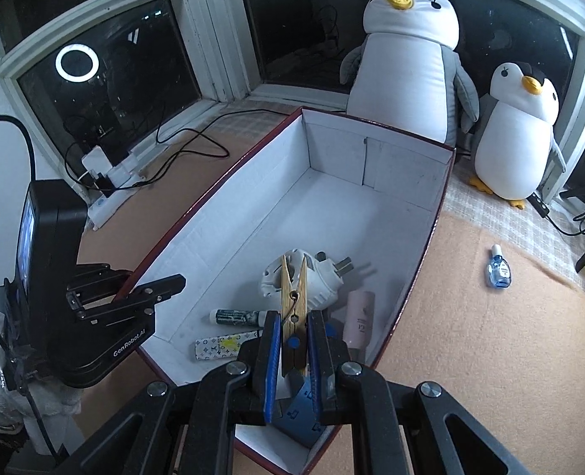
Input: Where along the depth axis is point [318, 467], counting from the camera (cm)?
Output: 15.9 cm
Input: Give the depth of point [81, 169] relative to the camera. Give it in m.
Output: 0.344 m
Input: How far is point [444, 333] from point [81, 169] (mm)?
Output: 598 mm
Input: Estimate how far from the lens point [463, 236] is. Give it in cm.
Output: 27.3 cm
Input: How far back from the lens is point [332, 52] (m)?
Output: 0.739 m
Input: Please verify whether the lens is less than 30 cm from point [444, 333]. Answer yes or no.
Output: yes
